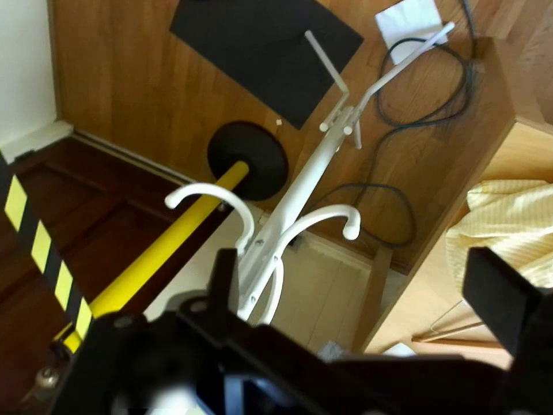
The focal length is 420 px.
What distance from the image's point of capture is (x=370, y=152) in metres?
1.509

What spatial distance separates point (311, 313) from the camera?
1.495 meters

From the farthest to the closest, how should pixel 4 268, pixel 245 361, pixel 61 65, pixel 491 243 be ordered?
pixel 61 65, pixel 4 268, pixel 491 243, pixel 245 361

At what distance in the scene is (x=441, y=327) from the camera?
85.6 cm

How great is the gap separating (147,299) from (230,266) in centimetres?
137.5

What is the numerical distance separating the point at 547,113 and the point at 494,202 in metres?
0.809

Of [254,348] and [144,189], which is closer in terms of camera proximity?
[254,348]

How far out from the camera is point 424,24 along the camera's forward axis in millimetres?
1237

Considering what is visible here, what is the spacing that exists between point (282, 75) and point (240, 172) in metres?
0.409

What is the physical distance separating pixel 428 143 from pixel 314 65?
46.0cm

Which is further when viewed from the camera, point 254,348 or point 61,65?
point 61,65

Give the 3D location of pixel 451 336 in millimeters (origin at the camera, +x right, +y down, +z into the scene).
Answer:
(355, 263, 859)

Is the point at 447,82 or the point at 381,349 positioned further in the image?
the point at 447,82

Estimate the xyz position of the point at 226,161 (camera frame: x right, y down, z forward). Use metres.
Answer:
(-0.203, -0.189, 1.721)

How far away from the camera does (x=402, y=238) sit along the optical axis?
1649 mm

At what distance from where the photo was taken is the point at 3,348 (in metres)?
1.265

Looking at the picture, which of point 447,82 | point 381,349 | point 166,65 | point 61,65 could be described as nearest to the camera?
point 381,349

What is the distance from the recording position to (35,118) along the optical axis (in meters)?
1.973

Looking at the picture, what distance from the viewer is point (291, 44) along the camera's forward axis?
1.422m

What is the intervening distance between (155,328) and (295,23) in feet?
4.661

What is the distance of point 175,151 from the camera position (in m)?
1.860

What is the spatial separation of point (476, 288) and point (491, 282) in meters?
0.011

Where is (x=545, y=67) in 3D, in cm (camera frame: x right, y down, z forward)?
(75.4, -39.2, 119.3)
